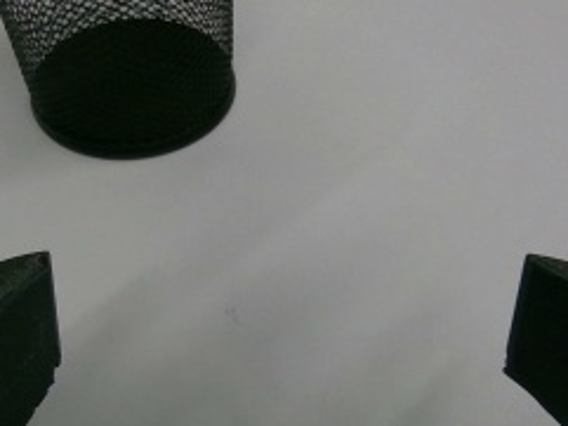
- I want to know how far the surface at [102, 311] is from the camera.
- 154mm
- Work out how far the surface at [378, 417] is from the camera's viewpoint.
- 142mm
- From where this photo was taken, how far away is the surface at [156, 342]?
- 150mm
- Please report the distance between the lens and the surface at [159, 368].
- 145mm
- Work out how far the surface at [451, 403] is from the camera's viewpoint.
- 147mm
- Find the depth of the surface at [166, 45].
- 169mm
